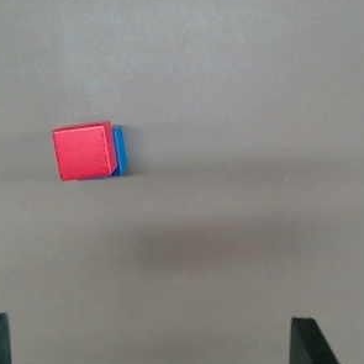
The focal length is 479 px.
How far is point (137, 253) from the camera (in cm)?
56.2
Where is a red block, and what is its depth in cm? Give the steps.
Location: (84, 153)
Opposite edges: (57, 155), (116, 147)
Size in the image = √((116 − 57)² + (155 − 147)²) = 60 px
True size ≈ 5.5 cm
Depth = focal length × true size ÷ size in the image = 479 × 5.5 ÷ 60 = 43.9 cm
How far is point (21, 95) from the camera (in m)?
0.535
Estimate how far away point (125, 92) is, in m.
0.535
